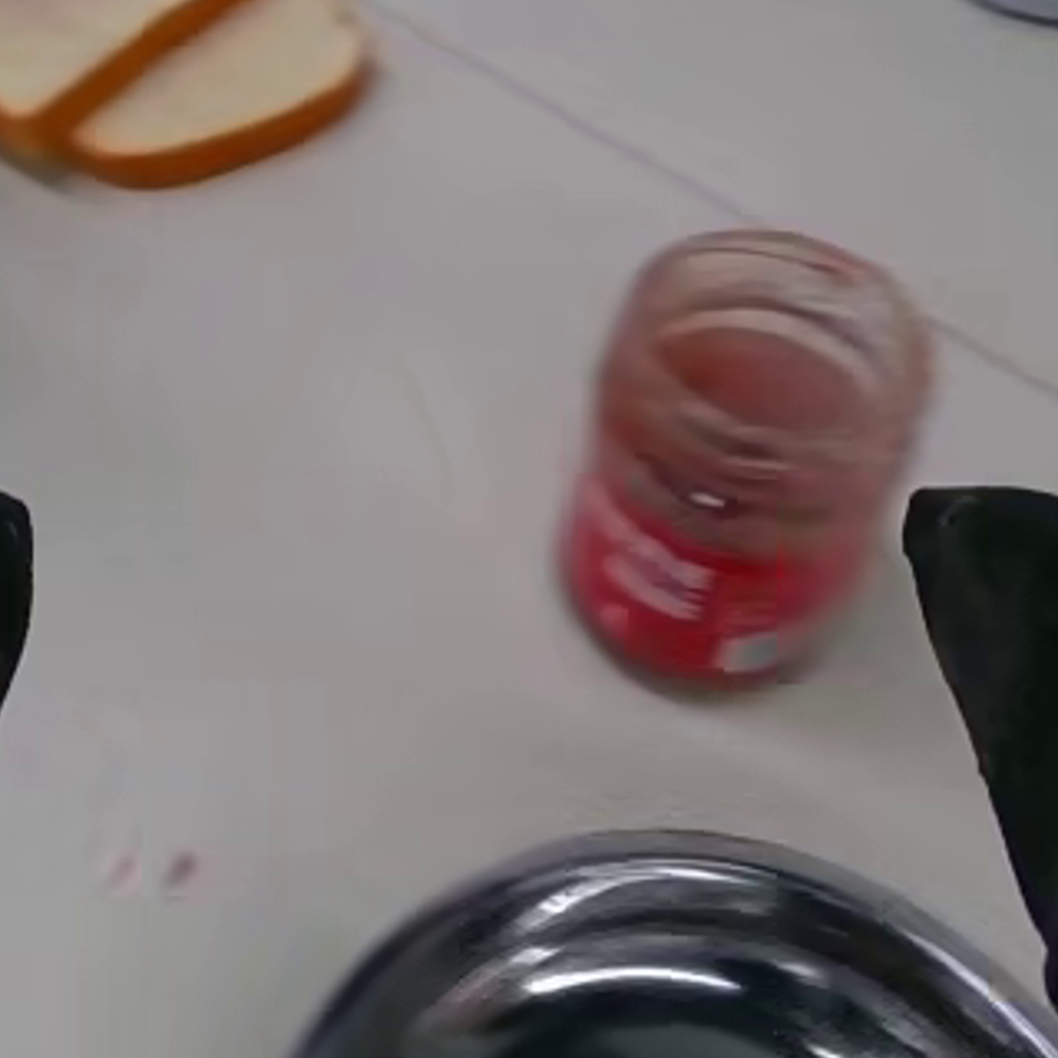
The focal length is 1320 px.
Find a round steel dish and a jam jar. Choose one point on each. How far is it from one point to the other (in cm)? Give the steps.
Round steel dish: at (643, 1023), depth: about 22.2 cm
Jam jar: at (725, 567), depth: about 23.1 cm
Gap across the image: about 7.8 cm
Depth gap = 23.1 - 22.2 = 0.9 cm
Total distance = sqrt(gap across the image^2 + depth gap^2) = sqrt(7.8^2 + 0.9^2) = 7.9 cm
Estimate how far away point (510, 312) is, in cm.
33.2
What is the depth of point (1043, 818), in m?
0.08
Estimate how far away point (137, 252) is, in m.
0.34
